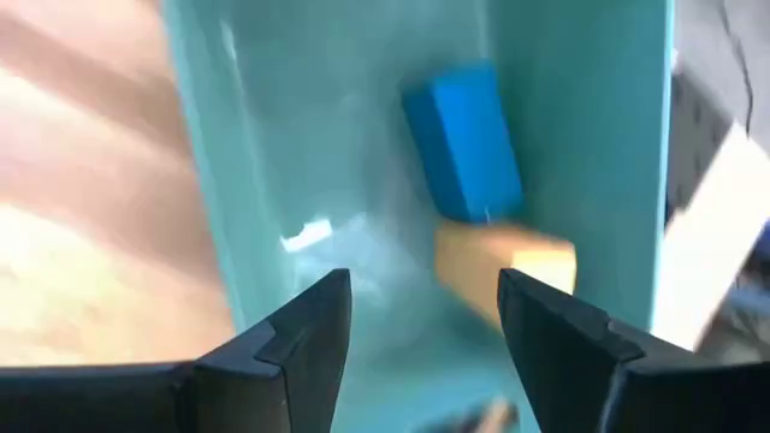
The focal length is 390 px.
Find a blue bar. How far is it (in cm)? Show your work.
Pixel: (463, 138)
Edge pixels: (420, 155), (509, 135)
Size in pixels = √((509 - 420)² + (155 - 135)²) = 91 px
True size ≈ 4.0 cm
Depth = focal length × true size / size in pixels = 390 × 4.0 / 91 = 17.1 cm
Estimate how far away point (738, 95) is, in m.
0.26
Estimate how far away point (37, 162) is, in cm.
14.0
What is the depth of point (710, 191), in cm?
26.0
